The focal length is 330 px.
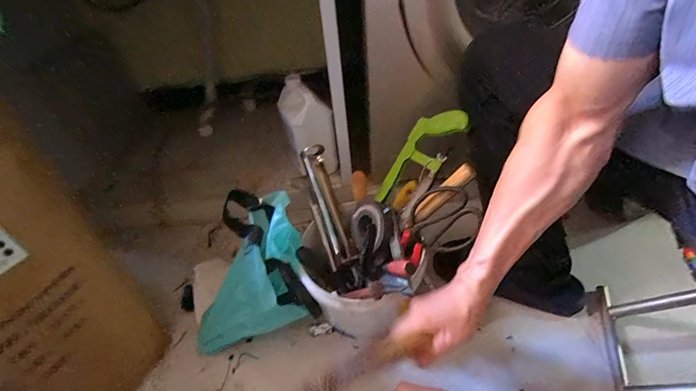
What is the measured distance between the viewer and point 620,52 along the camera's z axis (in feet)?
0.883

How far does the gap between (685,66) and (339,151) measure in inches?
28.77

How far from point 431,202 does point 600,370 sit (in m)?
0.394

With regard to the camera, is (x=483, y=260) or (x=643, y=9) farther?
(x=483, y=260)

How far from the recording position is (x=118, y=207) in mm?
758

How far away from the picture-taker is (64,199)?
2.225 feet

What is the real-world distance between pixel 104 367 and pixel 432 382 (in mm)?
577

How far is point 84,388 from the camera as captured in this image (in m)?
0.560

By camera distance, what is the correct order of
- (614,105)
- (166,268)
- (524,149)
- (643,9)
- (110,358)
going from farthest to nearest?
(166,268) > (110,358) > (524,149) > (614,105) > (643,9)

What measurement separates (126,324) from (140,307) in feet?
0.117

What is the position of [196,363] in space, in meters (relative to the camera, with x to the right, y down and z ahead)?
(-0.283, 0.314, 0.616)

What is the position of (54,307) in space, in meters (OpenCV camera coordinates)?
(-0.383, 0.146, 0.431)

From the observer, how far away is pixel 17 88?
1.820 feet

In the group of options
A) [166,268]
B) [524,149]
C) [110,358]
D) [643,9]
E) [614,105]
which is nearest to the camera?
[643,9]

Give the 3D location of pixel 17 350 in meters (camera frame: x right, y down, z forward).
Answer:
(-0.409, 0.192, 0.409)

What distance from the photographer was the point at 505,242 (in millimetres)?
400

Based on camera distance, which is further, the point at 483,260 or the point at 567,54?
the point at 483,260

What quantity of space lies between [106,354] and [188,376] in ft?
0.487

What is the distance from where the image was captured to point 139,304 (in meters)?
0.648

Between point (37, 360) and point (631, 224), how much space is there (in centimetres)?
108.4

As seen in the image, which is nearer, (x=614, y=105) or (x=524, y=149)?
(x=614, y=105)

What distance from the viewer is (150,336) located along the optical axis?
64.4 cm

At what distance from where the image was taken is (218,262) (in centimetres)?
77.0
